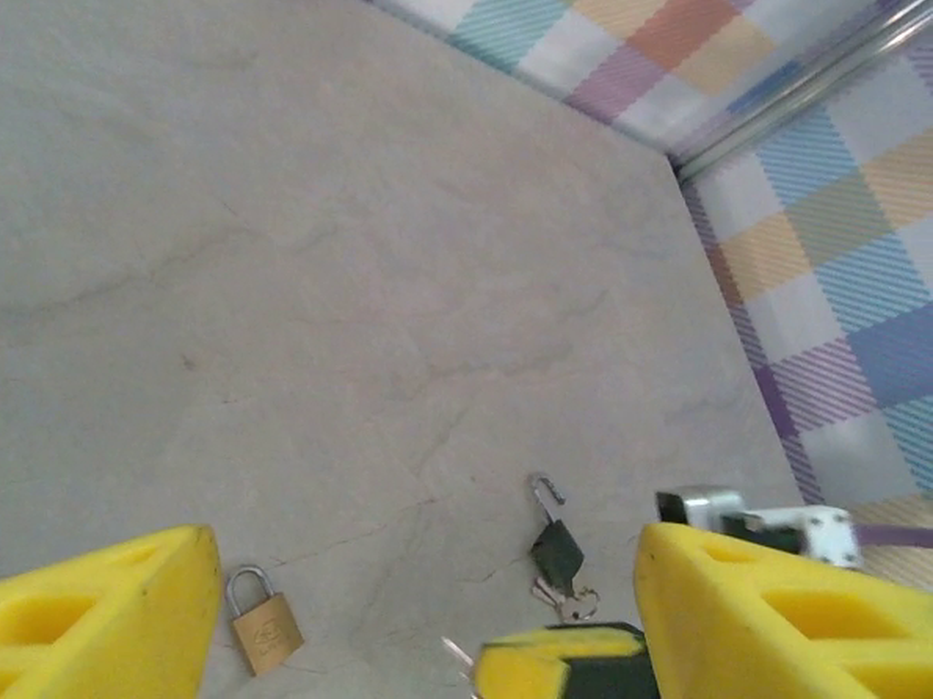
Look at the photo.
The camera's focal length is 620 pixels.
Question: how far to strafe and how far to raise or lower to aim at the brass padlock at pixel (265, 629)
Give it in centimeters. Tell me briefly.
Answer: 6.6 cm left and 15.6 cm down.

Question: Along the gripper's pointing direction, would the brass padlock at pixel (265, 629) lie beyond a 6.8 cm advance? True or false?
Answer: True.

